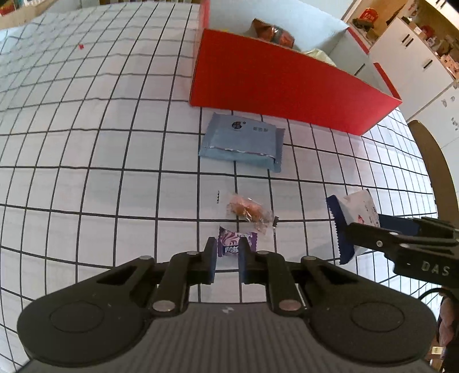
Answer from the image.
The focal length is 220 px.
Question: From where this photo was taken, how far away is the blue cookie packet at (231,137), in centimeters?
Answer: 22.0 centimeters

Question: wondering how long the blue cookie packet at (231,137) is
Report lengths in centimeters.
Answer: 8.2 centimeters

